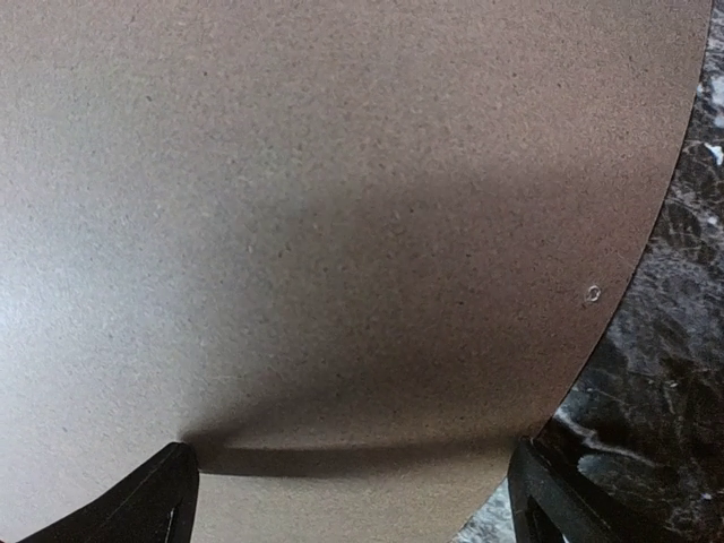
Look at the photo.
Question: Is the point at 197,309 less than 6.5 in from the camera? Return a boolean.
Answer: true

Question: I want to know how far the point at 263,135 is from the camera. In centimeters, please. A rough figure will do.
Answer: about 8 cm

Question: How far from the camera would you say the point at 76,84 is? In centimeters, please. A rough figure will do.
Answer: about 8 cm

